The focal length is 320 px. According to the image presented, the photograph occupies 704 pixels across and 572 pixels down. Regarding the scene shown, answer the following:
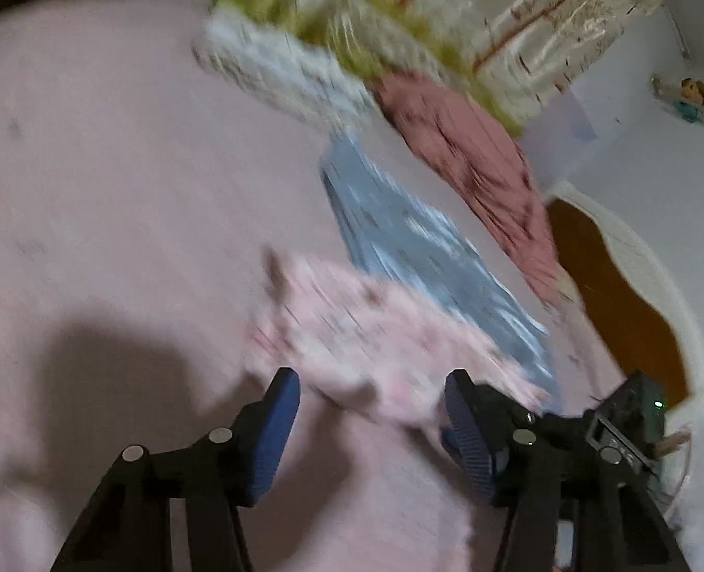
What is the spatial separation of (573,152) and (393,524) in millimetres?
1970

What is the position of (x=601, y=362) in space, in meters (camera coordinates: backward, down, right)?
(-0.757, 0.244, 0.798)

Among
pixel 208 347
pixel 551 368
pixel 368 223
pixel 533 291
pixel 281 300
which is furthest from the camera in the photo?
pixel 533 291

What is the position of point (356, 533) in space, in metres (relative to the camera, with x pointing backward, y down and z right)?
(-0.119, 0.121, 0.000)

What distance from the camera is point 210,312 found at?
0.499 ft

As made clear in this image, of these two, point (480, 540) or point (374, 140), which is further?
point (374, 140)

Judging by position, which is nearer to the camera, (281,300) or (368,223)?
(281,300)

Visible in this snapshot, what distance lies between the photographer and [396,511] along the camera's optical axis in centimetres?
14.1

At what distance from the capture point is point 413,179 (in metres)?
0.676

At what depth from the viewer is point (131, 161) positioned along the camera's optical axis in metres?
0.168

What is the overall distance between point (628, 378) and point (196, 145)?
0.393 meters

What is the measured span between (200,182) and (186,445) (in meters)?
0.182

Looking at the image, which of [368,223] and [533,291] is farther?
[533,291]

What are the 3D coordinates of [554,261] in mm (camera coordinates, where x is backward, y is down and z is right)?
(-970, -91, 728)

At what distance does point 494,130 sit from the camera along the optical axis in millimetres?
1010

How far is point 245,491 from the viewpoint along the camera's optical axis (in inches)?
2.52

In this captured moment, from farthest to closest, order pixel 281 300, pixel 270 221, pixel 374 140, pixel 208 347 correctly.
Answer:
pixel 374 140, pixel 270 221, pixel 281 300, pixel 208 347

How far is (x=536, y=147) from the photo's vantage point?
4.475ft

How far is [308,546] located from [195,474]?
0.080m

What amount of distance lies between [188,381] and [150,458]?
58 mm

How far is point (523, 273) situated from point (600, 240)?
28.27 inches

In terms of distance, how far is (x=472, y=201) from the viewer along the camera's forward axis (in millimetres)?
1016

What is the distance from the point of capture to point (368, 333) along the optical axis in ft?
0.629
